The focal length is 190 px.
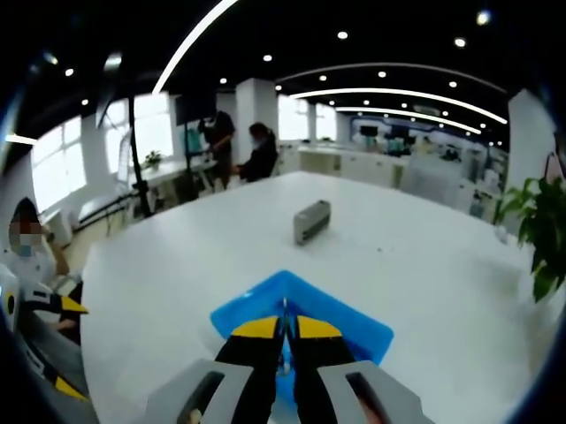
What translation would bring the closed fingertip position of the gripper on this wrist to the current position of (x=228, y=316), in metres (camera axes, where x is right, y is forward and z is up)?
(-0.072, 0.069, -0.047)

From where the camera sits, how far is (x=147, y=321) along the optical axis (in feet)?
0.669

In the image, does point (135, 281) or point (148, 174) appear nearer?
point (135, 281)

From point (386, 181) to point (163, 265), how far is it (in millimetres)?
2583

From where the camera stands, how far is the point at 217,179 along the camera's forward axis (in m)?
2.293

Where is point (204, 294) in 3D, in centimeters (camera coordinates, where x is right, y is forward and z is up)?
(-13.3, 27.1, -11.5)

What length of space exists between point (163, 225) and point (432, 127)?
6225 mm

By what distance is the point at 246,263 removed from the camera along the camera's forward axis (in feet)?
1.140

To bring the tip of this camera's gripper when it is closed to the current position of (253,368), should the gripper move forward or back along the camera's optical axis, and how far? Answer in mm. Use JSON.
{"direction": "back", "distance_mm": 73}

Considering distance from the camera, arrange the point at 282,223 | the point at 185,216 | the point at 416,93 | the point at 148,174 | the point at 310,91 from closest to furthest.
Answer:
the point at 282,223, the point at 185,216, the point at 148,174, the point at 416,93, the point at 310,91

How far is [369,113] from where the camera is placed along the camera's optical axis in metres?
4.684

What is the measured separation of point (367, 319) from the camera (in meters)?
0.171

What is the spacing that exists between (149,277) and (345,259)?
0.399 metres

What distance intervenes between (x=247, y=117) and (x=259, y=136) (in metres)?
2.338

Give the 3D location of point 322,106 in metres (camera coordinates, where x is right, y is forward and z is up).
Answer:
(1.193, 5.115, 3.872)

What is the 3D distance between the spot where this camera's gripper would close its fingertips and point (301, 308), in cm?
13.0

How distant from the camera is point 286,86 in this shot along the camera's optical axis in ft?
12.393

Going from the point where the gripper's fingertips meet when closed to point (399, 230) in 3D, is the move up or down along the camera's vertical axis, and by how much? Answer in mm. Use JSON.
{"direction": "up", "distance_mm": 47}

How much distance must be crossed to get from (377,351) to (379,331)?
2.3 cm

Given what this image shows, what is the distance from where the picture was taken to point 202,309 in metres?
0.243

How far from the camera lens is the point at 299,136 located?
523.9 centimetres

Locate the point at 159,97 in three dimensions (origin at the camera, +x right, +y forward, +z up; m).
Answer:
(-2.682, 2.576, 2.714)

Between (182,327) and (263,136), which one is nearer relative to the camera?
(182,327)

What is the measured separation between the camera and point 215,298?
26.6 centimetres

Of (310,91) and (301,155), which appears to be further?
(310,91)

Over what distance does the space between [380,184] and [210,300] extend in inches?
101.11

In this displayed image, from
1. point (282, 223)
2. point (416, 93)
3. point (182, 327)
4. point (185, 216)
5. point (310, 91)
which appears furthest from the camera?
point (310, 91)
